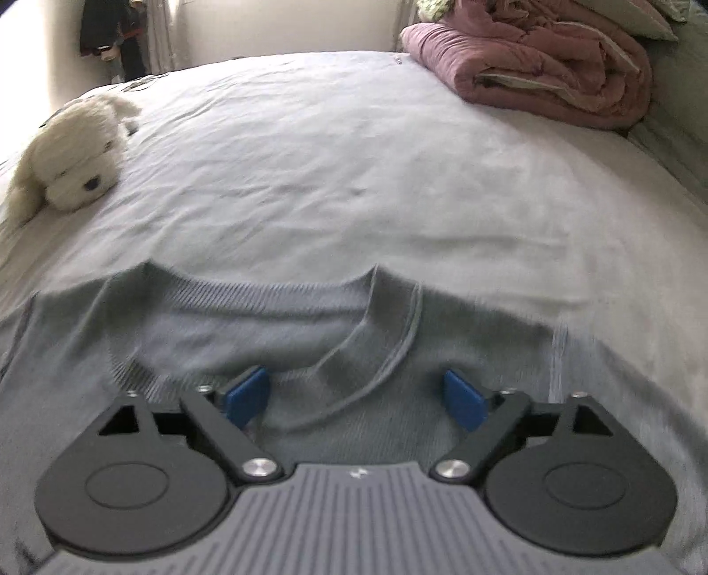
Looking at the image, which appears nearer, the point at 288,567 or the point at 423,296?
the point at 288,567

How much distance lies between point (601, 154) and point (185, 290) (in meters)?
0.578

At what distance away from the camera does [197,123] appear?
40.0 cm

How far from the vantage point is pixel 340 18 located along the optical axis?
4.582ft

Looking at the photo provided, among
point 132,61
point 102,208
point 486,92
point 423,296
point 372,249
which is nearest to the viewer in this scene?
point 423,296

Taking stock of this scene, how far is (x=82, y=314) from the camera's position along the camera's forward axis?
0.158 meters

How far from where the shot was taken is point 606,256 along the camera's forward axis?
0.708 feet

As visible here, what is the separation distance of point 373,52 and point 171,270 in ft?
3.597

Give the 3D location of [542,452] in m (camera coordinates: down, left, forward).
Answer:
(0.033, -0.039, 0.056)

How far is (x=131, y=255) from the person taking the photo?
0.206 metres

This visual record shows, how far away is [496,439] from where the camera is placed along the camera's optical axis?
0.066 m

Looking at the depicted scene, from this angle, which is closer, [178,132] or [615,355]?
[615,355]

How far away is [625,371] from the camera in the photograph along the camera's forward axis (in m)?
0.144

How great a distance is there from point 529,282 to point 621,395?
0.096 meters

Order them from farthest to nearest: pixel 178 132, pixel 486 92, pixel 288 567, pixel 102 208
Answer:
pixel 486 92 → pixel 178 132 → pixel 102 208 → pixel 288 567

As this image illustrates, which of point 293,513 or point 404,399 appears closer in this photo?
point 293,513

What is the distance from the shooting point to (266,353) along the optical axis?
15.5 centimetres

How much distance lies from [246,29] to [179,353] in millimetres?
2148

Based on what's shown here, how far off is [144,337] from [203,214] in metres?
0.120

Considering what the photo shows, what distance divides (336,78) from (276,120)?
0.984 ft

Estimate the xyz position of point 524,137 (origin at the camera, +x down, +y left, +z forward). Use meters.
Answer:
(-0.222, -0.233, 0.382)

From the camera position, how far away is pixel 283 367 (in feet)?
0.493

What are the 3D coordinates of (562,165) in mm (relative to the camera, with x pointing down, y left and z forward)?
(-162, -253, 328)
